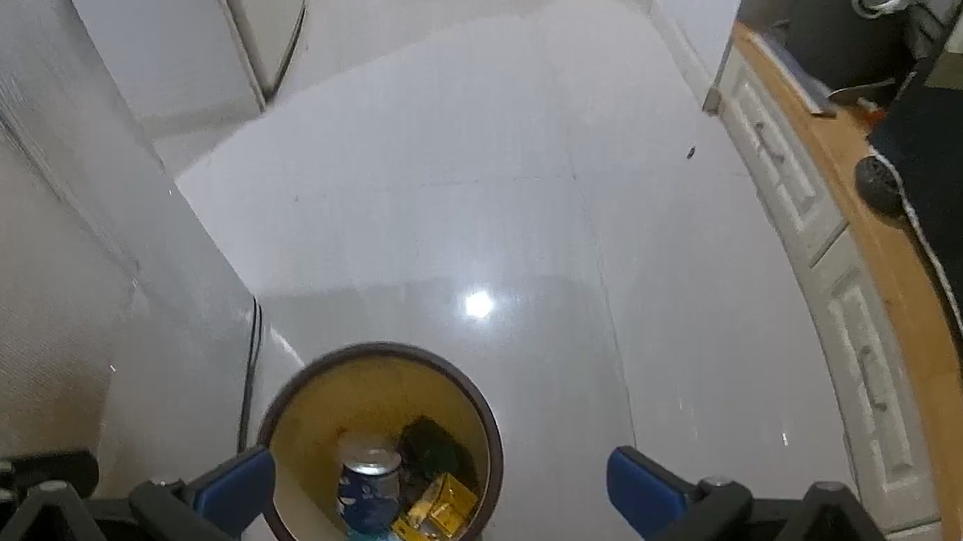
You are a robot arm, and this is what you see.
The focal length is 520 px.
- depth at the round bin: 627 mm
- width of the blue drink can in scene: 73 mm
